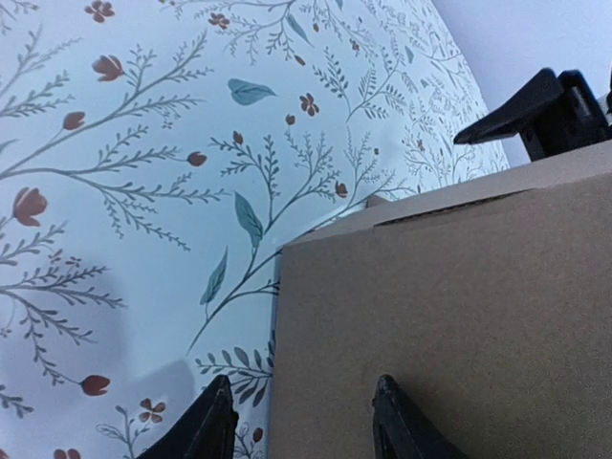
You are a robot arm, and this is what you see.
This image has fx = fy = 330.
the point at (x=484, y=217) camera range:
81 millimetres
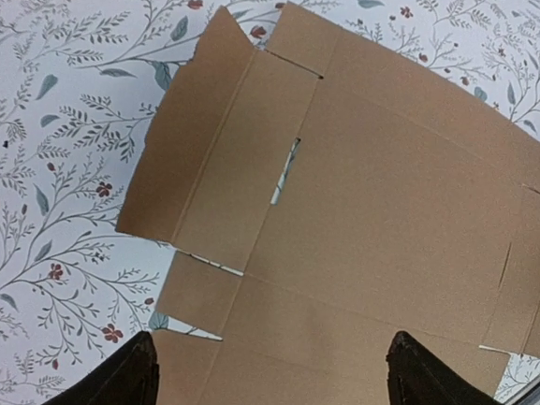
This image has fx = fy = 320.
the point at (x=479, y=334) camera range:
264 millimetres
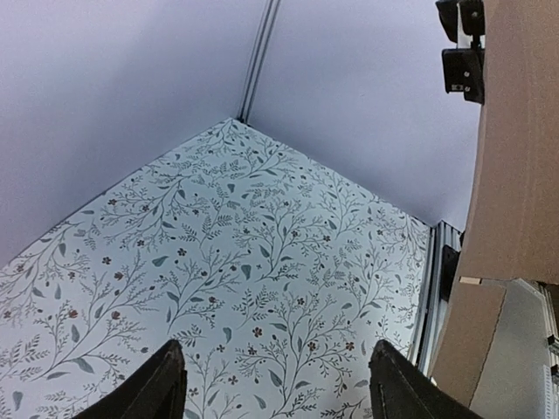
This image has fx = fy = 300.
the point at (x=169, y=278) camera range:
484 millimetres
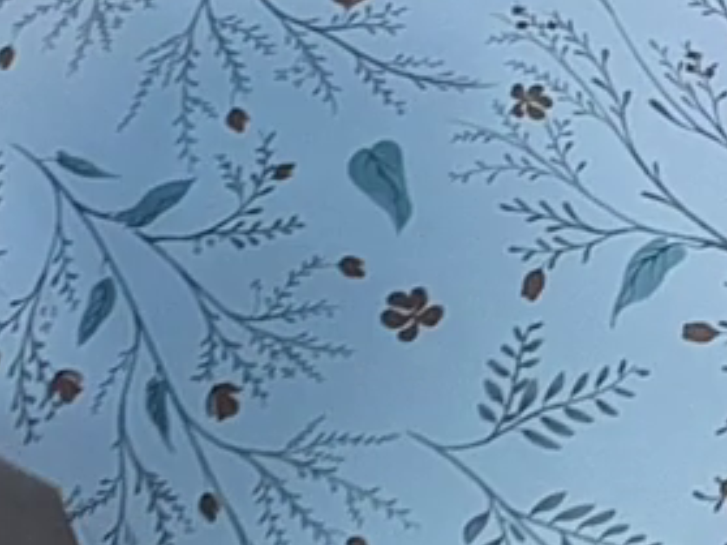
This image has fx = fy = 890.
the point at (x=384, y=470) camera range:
241 millimetres
